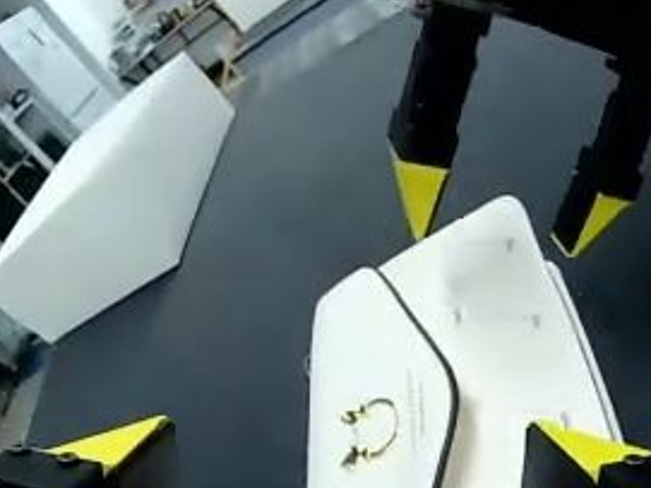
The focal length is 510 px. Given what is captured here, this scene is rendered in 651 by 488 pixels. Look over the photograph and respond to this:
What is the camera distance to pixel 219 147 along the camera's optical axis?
777 millimetres

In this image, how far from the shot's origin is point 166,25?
5.162 meters

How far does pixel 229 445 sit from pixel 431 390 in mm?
190

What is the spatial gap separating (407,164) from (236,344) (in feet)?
0.855

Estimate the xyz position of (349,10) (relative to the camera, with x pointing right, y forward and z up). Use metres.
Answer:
(0.043, 0.918, 0.454)

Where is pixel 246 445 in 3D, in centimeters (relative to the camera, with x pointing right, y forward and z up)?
(-5.4, 32.0, -13.5)

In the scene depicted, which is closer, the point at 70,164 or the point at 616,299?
the point at 616,299

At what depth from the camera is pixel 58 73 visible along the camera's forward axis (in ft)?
14.053

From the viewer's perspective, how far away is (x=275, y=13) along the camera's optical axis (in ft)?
4.644

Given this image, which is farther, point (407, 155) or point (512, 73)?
point (512, 73)

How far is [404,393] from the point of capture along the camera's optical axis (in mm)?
205

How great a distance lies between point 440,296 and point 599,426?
10.1 cm

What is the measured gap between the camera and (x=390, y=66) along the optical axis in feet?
1.987

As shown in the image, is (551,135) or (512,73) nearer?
(551,135)

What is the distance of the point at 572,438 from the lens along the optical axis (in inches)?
3.66

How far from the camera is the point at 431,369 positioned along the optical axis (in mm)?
205

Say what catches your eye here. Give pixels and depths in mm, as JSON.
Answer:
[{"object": "small gold clasp", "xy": [371, 433], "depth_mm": 203}, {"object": "bag", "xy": [481, 450], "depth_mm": 167}]

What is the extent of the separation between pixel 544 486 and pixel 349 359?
15.0 centimetres
